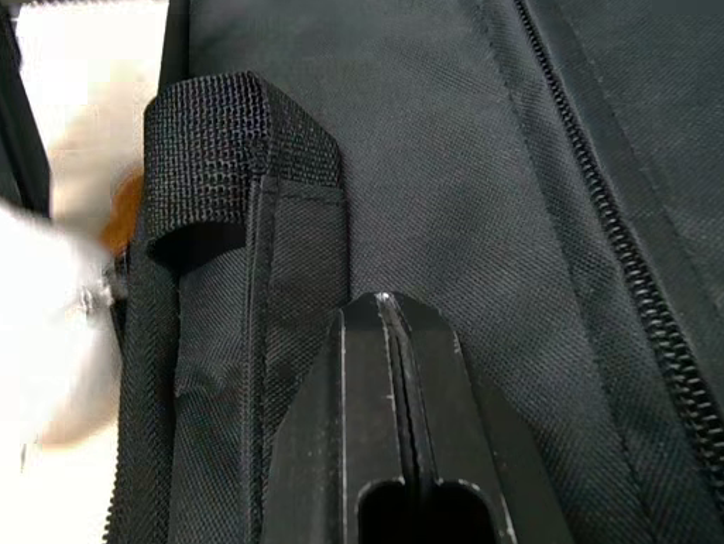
Tell me if the spot at (394,116) is beyond 220 millimetres from the camera.
=> No.
Tell me if the spot at (648,531) is beyond 200 millimetres from the camera.
=> No.
Tell me if the spot at (448,30) is beyond 60 millimetres from the camera.
=> Yes.
Tell me if the spot at (244,424) is beyond 40 millimetres from the camera.
=> Yes.
Tell me if the spot at (651,531) is beyond 190 millimetres from the camera.
=> No.
Tell me if the spot at (299,277) is beyond 46 millimetres from the camera.
=> Yes.
Compute the depth of the spot at (0,91) in camera coordinates. Answer in mm. Reply in plain English.
=> The camera sees the spot at (0,91) at a depth of 126 millimetres.
